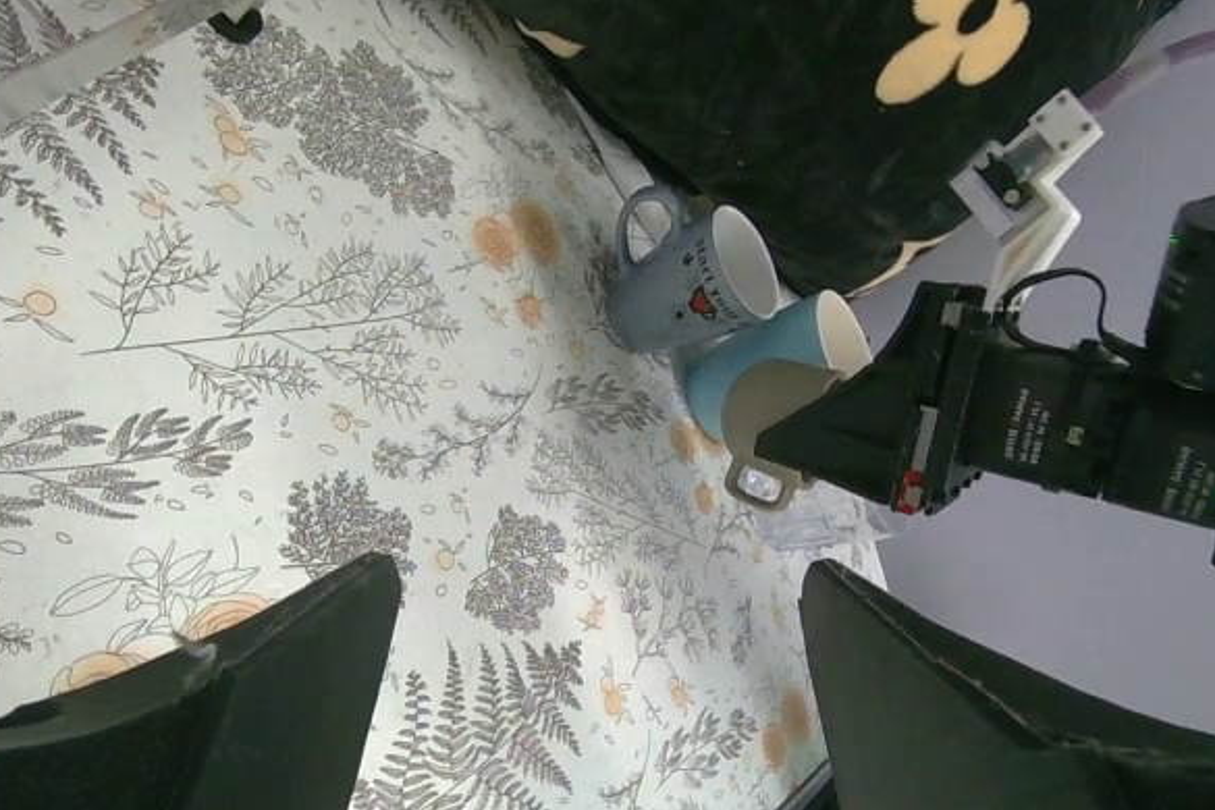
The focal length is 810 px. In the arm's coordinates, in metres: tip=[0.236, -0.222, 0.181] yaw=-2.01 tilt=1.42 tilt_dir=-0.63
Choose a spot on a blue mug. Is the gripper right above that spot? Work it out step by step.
Blue mug: pixel (815, 333)
Spot straight below the gripper: (166, 690)
Offset right in the image ~ 0.273 m
Offset up in the image ~ 0.234 m
Image right, in the arm's axes = (cos(yaw), sin(yaw)) = (cos(-2.01), sin(-2.01)) = (-0.425, -0.905)
Image up, in the arm's axes = (-sin(yaw), cos(yaw)) = (0.905, -0.425)
Move = offset right * image right + offset up * image up = 0.273 * (-0.425, -0.905) + 0.234 * (0.905, -0.425) = (0.096, -0.347) m
Goal = tip + move = (0.236, -0.222) + (0.096, -0.347) = (0.332, -0.569) m
Distance to move = sqrt(0.096**2 + (-0.347)**2) = 0.360 m
Lined up (within 0.02 m)? 0.360 >= 0.02, so no
